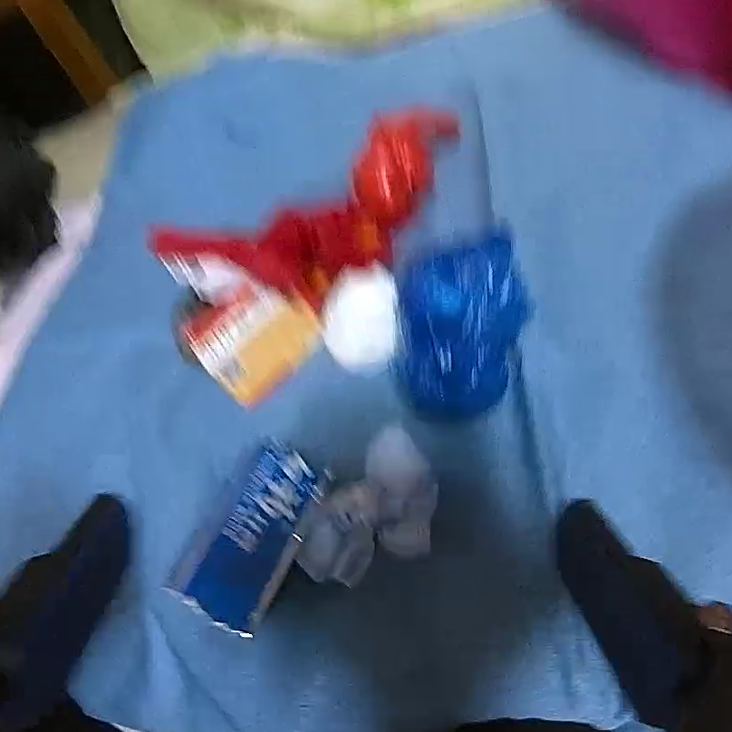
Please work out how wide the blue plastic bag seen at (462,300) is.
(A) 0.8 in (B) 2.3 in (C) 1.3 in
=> B
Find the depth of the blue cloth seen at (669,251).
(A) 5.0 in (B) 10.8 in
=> B
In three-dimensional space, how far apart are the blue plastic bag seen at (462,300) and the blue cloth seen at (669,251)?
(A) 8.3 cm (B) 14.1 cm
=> B
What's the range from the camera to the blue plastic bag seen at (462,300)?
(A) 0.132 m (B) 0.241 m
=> B
